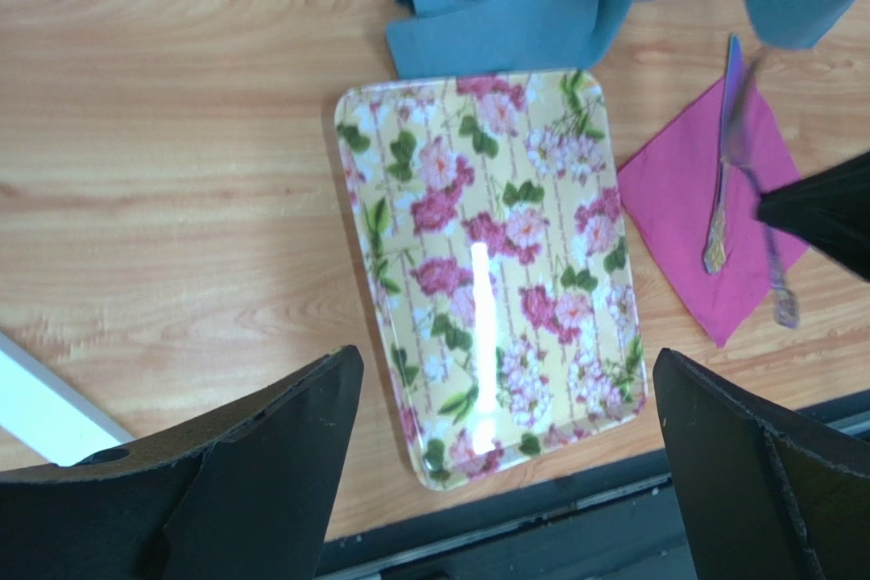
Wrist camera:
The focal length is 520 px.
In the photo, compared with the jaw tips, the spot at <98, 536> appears lower.
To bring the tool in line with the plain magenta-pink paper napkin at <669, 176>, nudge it right.
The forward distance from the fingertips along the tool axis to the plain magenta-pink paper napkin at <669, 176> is 308 millimeters.
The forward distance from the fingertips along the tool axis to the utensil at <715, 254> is 273 millimeters.
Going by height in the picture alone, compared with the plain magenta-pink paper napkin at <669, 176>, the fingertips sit lower.
